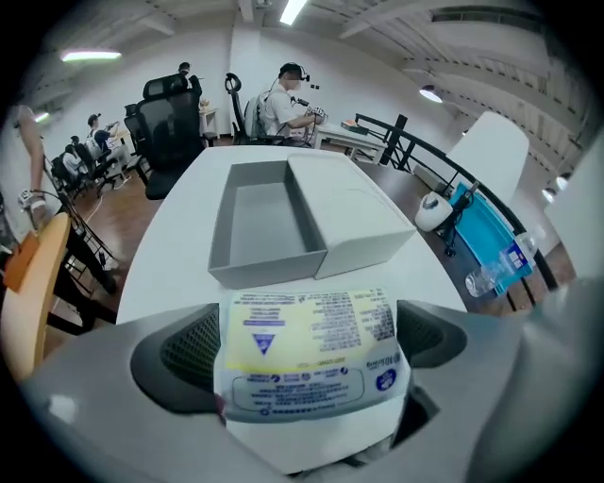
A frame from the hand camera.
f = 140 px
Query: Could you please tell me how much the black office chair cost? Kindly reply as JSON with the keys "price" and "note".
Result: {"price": null, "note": "The photo does not show what the chair cost, so I cannot tell."}
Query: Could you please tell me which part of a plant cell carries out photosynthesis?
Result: The chloroplast
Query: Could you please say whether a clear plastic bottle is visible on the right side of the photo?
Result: Yes, there is a clear plastic bottle on the right side.
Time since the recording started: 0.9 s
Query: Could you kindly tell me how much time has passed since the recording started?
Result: 0.9 s
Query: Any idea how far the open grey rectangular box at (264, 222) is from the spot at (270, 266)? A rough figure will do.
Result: 117 millimetres.
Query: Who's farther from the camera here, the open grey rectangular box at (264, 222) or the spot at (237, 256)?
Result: The open grey rectangular box at (264, 222).
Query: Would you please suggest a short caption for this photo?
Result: Gripper at work in a shared workspace
